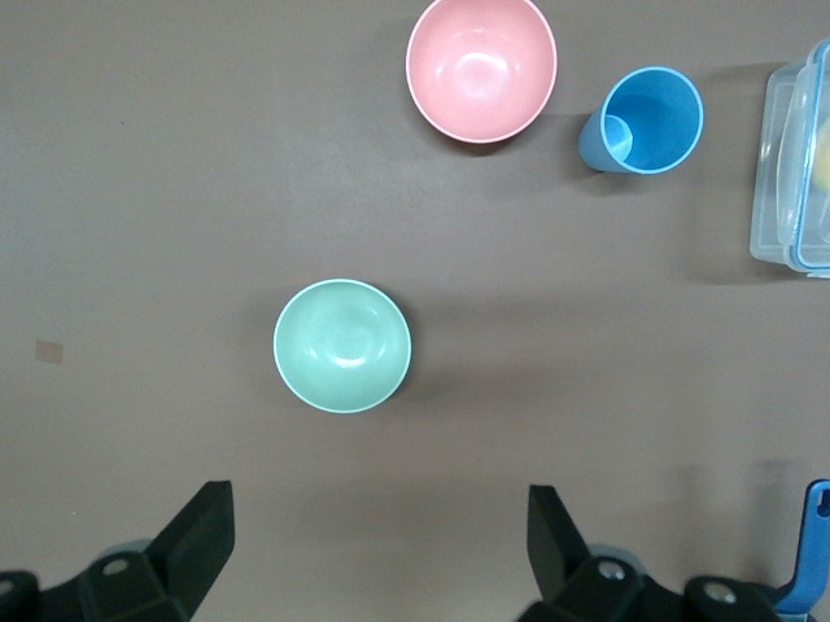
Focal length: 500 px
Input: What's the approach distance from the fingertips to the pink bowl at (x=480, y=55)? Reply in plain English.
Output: Looks like 13.6 in.
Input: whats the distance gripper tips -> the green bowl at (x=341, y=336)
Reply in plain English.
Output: Something like 14.9 in.
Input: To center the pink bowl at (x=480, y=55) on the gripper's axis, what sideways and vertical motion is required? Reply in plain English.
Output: Roughly 2.9 in right and 10.6 in up.
